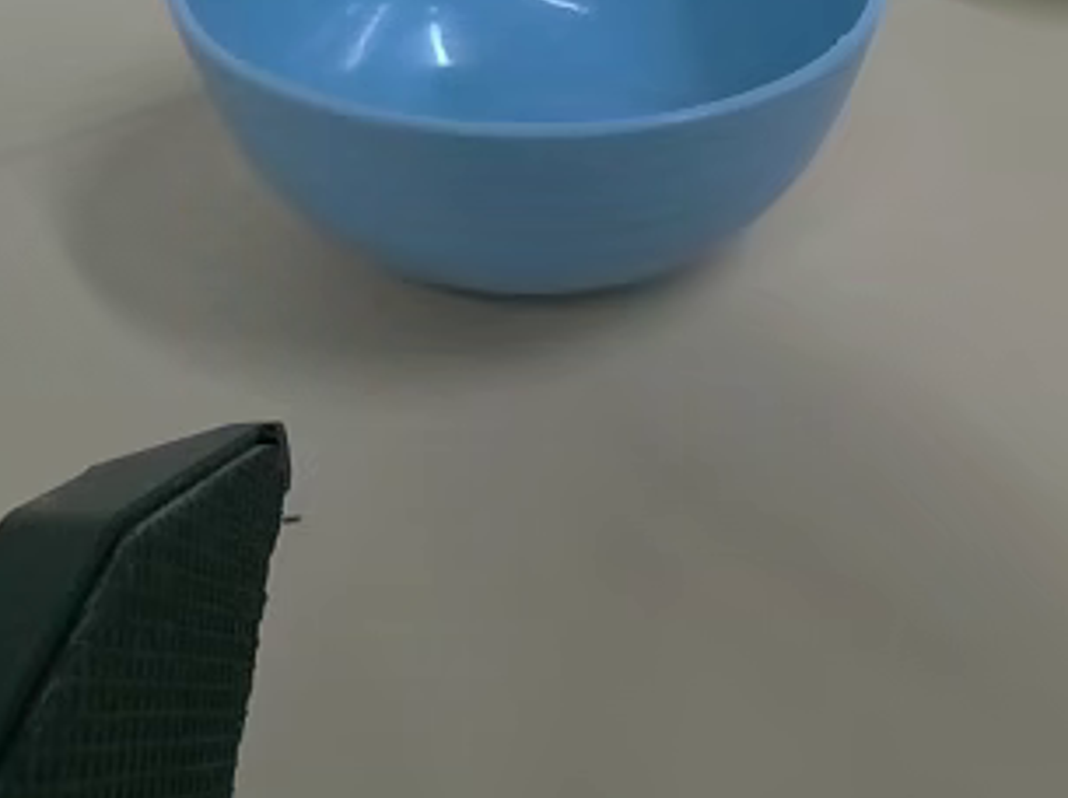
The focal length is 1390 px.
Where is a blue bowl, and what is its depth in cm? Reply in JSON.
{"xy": [523, 43], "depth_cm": 31.7}
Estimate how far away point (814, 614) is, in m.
0.20
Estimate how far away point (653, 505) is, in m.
0.22
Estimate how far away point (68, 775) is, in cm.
6.6
